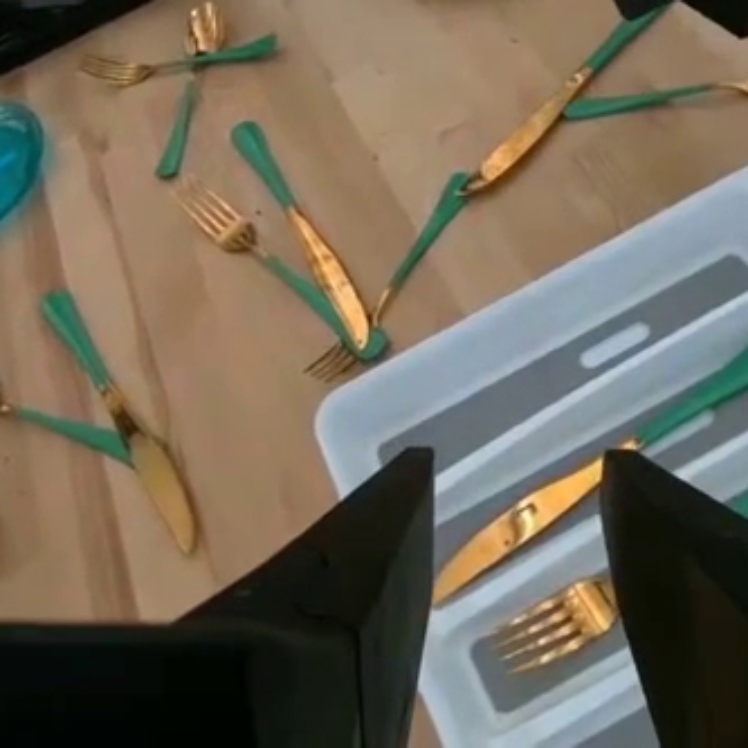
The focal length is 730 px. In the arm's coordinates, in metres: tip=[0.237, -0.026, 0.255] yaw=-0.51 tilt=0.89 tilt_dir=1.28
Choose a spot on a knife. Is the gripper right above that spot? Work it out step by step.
Knife: pixel (151, 463)
Where the gripper would land: (619, 657)
Gap right in the picture ≈ -0.259 m
Gap up in the picture ≈ 0.108 m
Picture right, in the arm's axes = (cos(yaw), sin(yaw)) = (cos(-0.51), sin(-0.51)) = (0.873, -0.488)
Picture up, in the arm's axes = (-sin(yaw), cos(yaw)) = (0.488, 0.873)
Move = gap right * picture right + gap up * picture up = -0.259 * (0.873, -0.488) + 0.108 * (0.488, 0.873) = (-0.173, 0.221) m
Target = tip + move = (0.237, -0.026) + (-0.173, 0.221) = (0.064, 0.195) m
Length of the move = sqrt((-0.173)^2 + 0.221^2) = 0.281 m
Lined up (within 0.02 m)? 0.281 >= 0.02, so no
